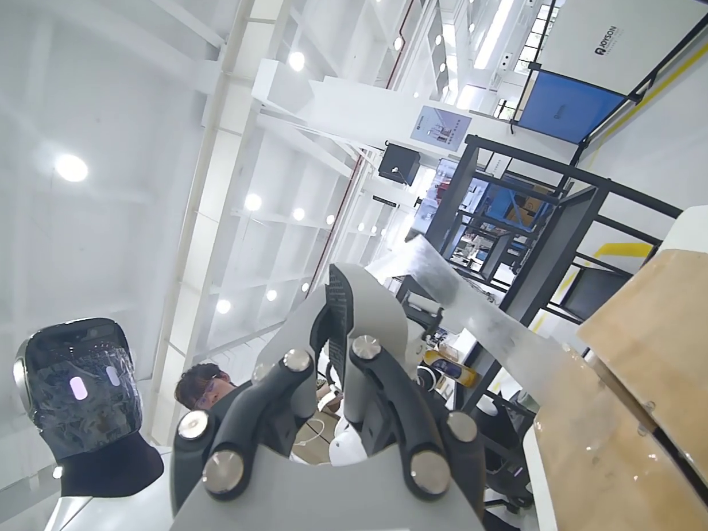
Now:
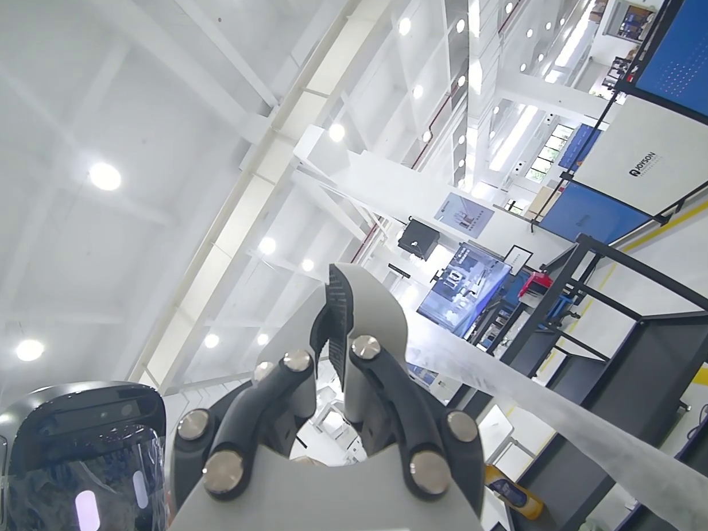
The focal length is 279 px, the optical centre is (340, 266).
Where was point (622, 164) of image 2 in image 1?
[585, 44]
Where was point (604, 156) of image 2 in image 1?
[563, 40]
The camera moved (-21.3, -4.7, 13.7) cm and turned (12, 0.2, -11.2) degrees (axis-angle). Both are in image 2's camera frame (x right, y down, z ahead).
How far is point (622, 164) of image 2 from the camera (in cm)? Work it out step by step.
In image 1: (585, 44)
Lens distortion: too large to triangulate
Depth ≈ 242.9 cm
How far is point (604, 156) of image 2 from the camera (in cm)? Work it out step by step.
In image 1: (563, 40)
Lens distortion: too large to triangulate
Depth ≈ 250.2 cm
